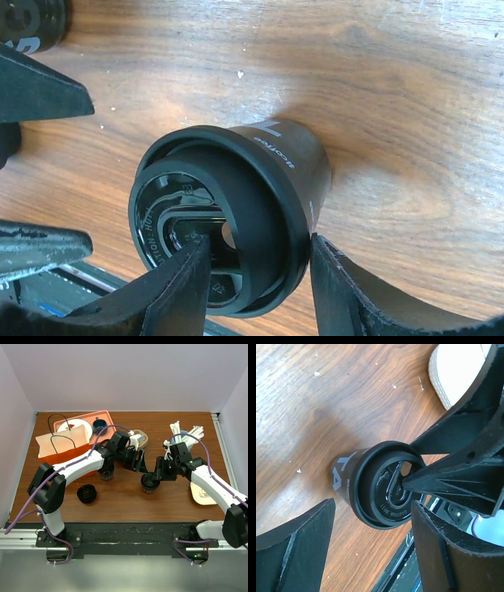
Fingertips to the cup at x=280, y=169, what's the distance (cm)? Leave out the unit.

3.2

